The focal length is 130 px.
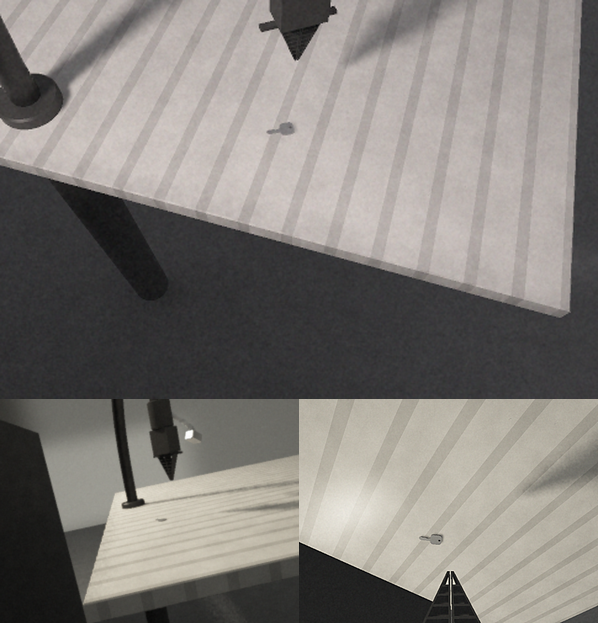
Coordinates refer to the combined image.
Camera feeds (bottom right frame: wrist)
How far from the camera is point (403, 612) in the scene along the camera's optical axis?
57.4cm

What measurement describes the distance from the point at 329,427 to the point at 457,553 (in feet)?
0.84

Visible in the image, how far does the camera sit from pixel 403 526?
0.22 meters

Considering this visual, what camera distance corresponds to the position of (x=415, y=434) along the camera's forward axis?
0.16 meters

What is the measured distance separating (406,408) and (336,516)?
19.7 cm

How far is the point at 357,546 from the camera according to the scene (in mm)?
241

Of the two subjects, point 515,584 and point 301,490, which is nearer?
point 301,490

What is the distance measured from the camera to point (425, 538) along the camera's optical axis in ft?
0.74

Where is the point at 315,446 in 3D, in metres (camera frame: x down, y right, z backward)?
(-0.083, -0.171, -0.169)

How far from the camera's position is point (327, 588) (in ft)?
1.59

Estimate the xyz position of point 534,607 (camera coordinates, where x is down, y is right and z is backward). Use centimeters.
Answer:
(23.0, 20.3, -31.1)

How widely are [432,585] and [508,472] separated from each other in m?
0.27

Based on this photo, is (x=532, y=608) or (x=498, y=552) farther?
(x=532, y=608)

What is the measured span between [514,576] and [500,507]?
6.45 inches

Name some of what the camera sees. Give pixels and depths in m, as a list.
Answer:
- key [432,539]: 0.226 m

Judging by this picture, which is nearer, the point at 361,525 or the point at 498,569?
the point at 361,525

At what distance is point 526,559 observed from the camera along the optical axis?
0.807ft

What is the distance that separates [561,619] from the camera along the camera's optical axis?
332mm
